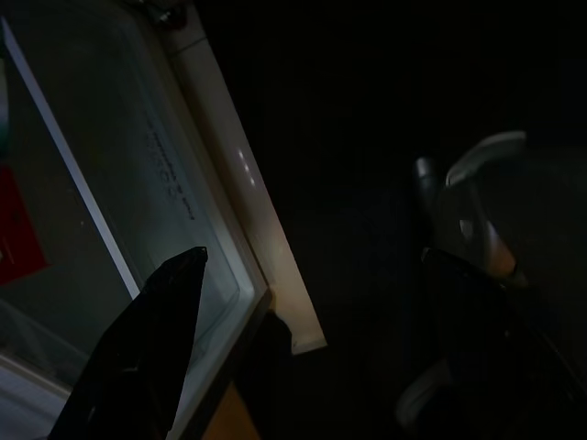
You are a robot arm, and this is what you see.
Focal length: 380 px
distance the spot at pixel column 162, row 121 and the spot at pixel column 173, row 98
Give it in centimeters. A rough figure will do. Best guess: 4 cm.
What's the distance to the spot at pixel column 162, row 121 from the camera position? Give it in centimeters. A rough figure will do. It's about 50 cm away.
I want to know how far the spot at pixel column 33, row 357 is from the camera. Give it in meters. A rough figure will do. It's roughly 0.29 m from the lens.
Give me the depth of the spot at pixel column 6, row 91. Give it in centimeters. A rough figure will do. About 33 cm.
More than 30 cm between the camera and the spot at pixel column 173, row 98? yes
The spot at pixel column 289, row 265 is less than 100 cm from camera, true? yes
